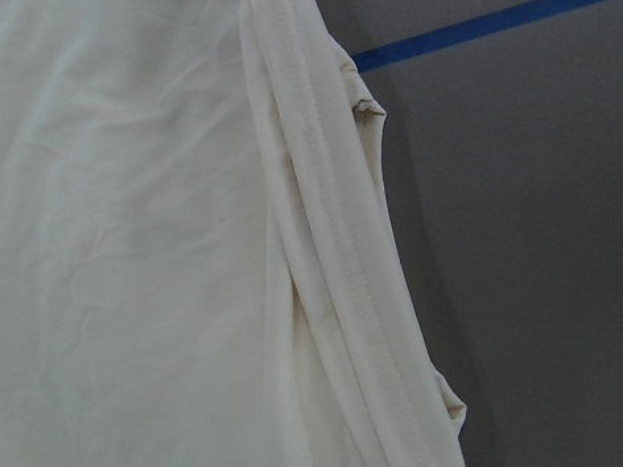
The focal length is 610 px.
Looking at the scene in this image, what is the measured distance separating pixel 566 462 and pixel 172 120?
265 mm

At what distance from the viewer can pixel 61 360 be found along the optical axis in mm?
356

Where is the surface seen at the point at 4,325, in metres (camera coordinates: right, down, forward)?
(-0.185, 0.055, 0.370)

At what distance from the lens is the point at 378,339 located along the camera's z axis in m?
0.291

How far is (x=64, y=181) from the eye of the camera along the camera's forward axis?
1.170ft

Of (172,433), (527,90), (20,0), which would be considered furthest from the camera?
(20,0)

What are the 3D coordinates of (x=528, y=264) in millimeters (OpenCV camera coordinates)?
(102, 15, 285)

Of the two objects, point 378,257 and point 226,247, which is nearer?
point 378,257

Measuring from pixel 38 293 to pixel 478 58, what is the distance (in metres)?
0.279

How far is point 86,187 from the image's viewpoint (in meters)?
0.353

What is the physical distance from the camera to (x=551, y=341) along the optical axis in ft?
0.923

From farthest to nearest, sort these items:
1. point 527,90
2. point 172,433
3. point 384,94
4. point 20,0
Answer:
point 20,0 → point 172,433 → point 384,94 → point 527,90

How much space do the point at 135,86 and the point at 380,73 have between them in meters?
0.139

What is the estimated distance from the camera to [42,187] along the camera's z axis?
361mm

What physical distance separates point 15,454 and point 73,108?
207mm

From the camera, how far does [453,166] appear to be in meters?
0.297

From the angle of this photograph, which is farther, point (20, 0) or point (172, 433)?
point (20, 0)

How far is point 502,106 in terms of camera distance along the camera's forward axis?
0.291 meters

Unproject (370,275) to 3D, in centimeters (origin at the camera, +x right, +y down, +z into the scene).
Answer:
(2.8, 2.0, 29.2)

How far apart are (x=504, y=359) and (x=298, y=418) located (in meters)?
0.104

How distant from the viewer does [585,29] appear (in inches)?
11.09

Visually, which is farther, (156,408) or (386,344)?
(156,408)
